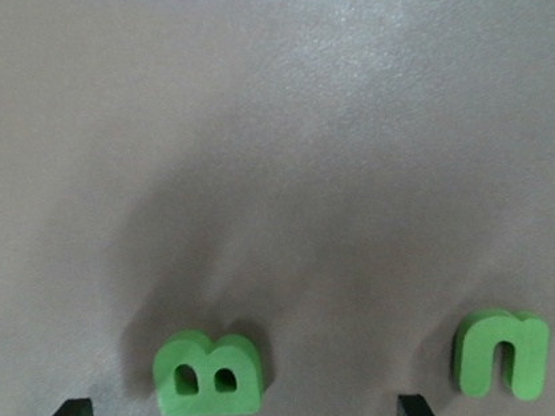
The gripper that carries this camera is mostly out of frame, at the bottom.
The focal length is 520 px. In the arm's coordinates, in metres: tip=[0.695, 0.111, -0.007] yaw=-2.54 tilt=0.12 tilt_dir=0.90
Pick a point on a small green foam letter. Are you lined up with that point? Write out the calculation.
Small green foam letter: at (205, 378)
Where the gripper would land: (246, 404)
Error right in the picture ≈ -0.010 m
Error up in the picture ≈ 0.013 m
Picture right, in the arm's axes = (cos(yaw), sin(yaw)) = (cos(-2.54), sin(-2.54)) = (-0.824, -0.566)
Picture up, in the arm's axes = (-sin(yaw), cos(yaw)) = (0.566, -0.824)
Move = error right × picture right + error up × picture up = -0.010 × (-0.824, -0.566) + 0.013 × (0.566, -0.824) = (0.016, -0.005) m
Goal = tip + move = (0.695, 0.111) + (0.016, -0.005) = (0.711, 0.106) m
Length of the move = √(0.016² + (-0.005)²) = 0.017 m
Lined up (within 0.02 m)? 0.017 < 0.02, so yes
